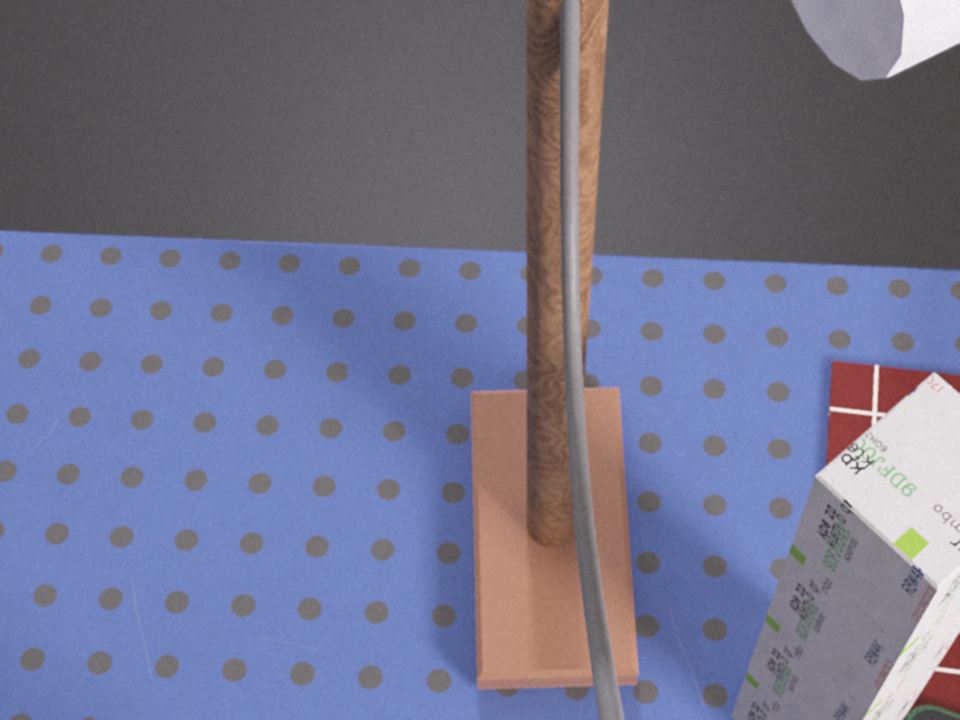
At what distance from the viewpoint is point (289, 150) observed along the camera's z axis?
6.103 ft

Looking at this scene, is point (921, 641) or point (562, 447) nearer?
point (921, 641)

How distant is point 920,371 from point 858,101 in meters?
1.265

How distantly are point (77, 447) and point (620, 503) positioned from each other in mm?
208

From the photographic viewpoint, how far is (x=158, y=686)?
2.015ft

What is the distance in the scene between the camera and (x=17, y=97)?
74.93 inches

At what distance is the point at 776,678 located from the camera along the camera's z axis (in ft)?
1.771

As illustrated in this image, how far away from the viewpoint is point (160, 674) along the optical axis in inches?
24.27

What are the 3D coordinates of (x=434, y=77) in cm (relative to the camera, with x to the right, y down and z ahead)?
(-5.0, -31.1, 190.3)

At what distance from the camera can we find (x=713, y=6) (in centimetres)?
194.1

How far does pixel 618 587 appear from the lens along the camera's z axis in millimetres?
612

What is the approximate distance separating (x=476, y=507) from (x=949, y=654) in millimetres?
175

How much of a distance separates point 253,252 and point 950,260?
1.219 meters

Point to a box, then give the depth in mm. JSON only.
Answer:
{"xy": [868, 575], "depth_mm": 438}

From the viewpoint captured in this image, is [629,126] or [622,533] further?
[629,126]

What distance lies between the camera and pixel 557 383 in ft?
1.671

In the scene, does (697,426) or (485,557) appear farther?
(697,426)

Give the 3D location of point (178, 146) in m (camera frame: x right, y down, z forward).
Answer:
(-0.325, -0.230, 1.866)
